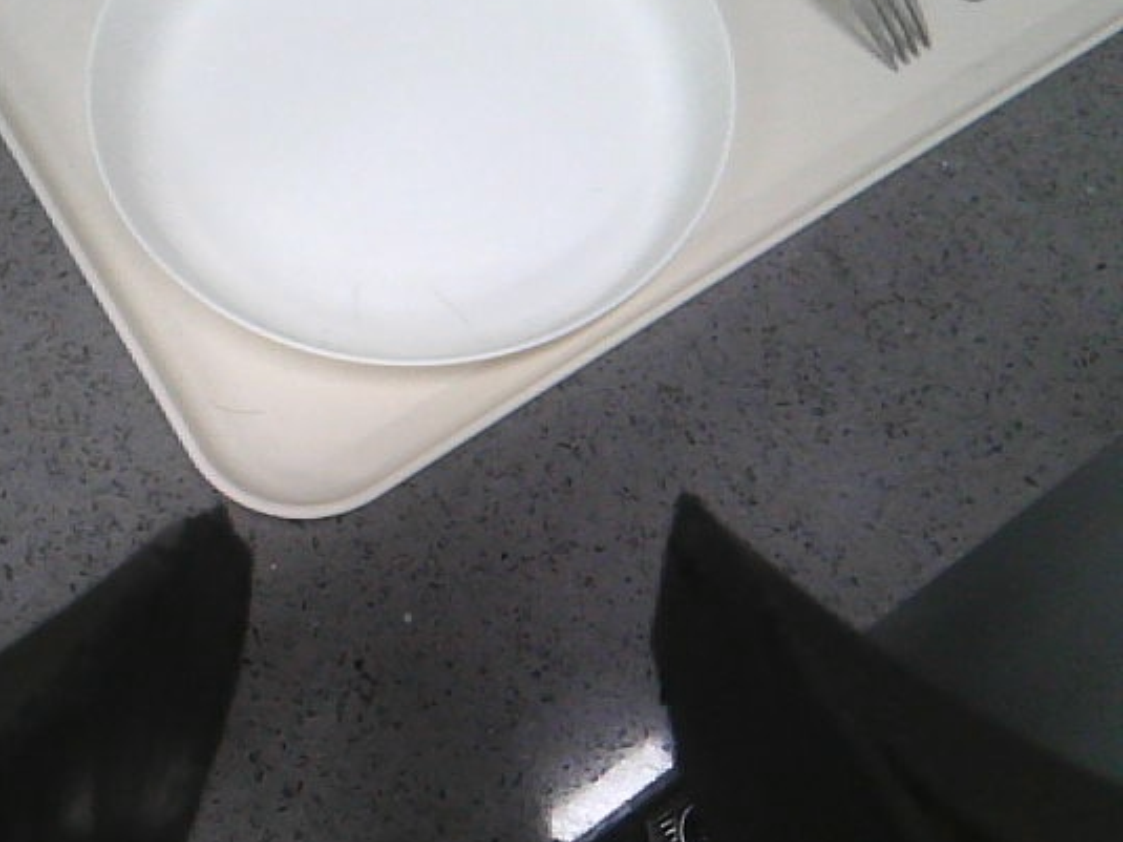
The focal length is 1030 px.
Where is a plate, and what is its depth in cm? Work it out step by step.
Position in the image: (412, 131)
Edge pixels: (91, 132), (729, 132)
Size in the image = 729 − 91 = 638 px
True size ≈ 18.1 cm
Depth = focal length × true size ÷ size in the image = 1030 × 18.1 ÷ 638 = 29.2 cm
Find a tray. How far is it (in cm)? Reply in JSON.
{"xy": [305, 435], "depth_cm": 27.5}
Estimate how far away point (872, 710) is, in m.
0.079
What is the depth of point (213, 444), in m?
0.272
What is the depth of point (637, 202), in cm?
30.1
